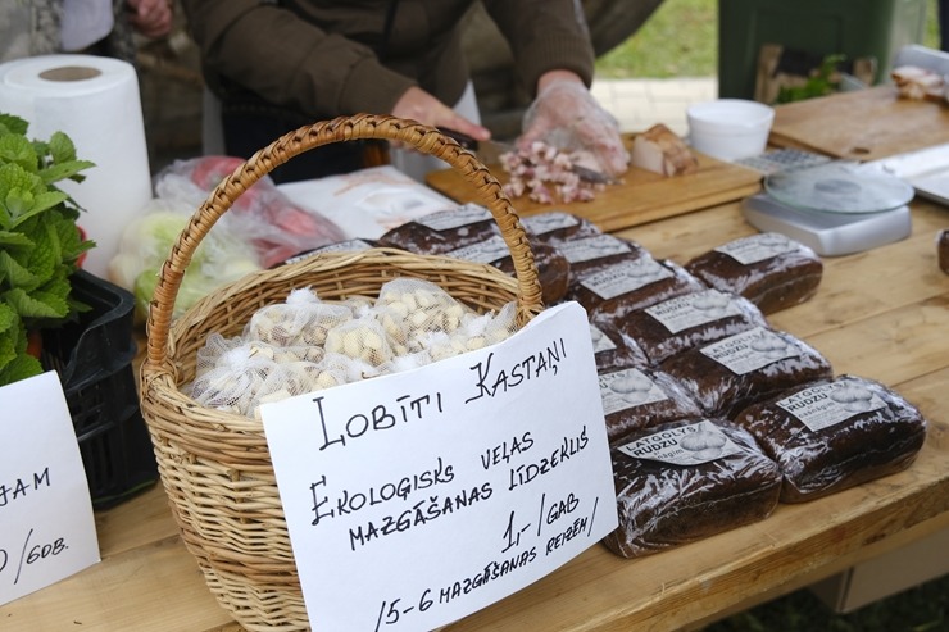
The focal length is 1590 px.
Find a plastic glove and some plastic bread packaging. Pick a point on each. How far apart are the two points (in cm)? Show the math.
Plastic glove: at (575, 124), depth: about 210.7 cm
Plastic bread packaging: at (835, 433), depth: about 144.0 cm
Gap in the image plane: about 40.9 cm
Depth gap = 210.7 - 144.0 = 66.7 cm
Straight-line distance = sqrt(gap in the image plane^2 + depth gap^2) = sqrt(40.9^2 + 66.7^2) = 78.2 cm
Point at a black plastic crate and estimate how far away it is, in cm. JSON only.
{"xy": [104, 391], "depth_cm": 141.6}
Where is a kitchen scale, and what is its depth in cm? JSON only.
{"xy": [832, 208], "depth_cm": 185.3}
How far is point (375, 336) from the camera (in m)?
1.372
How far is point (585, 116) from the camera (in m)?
2.120
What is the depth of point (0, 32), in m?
1.765
